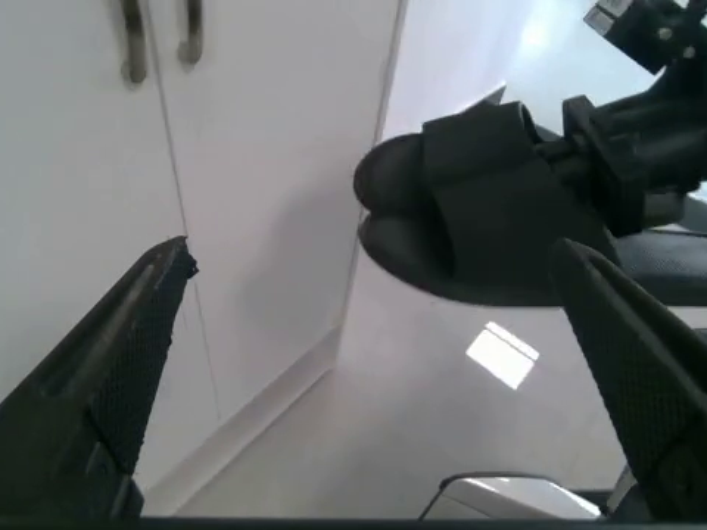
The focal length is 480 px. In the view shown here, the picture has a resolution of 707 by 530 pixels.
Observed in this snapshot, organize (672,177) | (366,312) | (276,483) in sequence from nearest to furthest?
(672,177) → (276,483) → (366,312)

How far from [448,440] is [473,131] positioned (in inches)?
24.30

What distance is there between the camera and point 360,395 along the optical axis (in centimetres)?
85.5

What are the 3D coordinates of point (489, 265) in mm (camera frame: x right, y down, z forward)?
(91, 1, 324)

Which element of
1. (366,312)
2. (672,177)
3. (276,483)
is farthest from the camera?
(366,312)

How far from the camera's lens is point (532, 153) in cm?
32.5

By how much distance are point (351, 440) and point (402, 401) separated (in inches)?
4.80

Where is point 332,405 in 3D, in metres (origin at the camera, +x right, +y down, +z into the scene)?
(-0.037, 0.243, 0.821)

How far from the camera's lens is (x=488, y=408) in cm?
87.2

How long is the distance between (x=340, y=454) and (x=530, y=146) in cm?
61.5

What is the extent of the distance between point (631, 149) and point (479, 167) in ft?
0.297

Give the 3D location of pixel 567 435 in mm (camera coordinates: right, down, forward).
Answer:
(387, 308, 870)

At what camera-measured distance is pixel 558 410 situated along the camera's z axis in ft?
2.961

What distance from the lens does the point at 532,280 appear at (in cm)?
31.6

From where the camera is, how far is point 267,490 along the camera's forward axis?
70.1 centimetres

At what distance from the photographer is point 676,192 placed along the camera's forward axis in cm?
30.3

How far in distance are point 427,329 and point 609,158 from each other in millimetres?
705

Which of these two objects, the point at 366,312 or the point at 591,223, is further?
the point at 366,312

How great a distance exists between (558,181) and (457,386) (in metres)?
0.651

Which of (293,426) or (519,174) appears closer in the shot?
(519,174)

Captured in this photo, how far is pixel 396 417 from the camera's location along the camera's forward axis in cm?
83.7

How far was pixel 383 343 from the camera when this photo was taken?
3.059ft

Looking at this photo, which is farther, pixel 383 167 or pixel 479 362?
pixel 479 362
